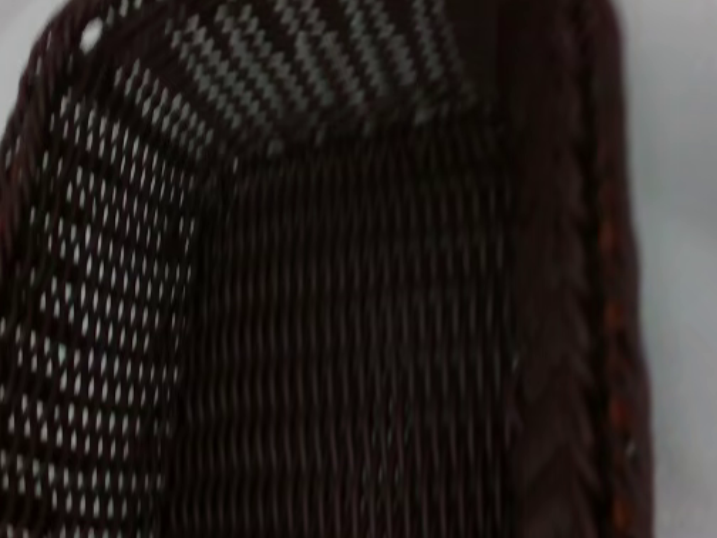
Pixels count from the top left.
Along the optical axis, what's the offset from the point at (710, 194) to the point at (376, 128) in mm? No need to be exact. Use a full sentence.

The depth of the point at (376, 128) exceeds that of the point at (710, 194) by 59 mm.

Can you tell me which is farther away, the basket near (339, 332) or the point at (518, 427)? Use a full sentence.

Between the basket near (339, 332) and the point at (518, 427), the one lying at greater depth is the basket near (339, 332).

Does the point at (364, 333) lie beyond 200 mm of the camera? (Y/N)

Y.

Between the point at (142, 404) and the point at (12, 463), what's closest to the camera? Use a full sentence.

Between the point at (142, 404) and the point at (12, 463), the one more in the foreground is the point at (12, 463).

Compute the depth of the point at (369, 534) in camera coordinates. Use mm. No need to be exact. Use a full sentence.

The camera is separated from the point at (369, 534) by 300 mm.

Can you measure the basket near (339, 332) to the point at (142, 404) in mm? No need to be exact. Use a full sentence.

The 3D distance between the basket near (339, 332) and the point at (142, 404) comes to 84 mm.

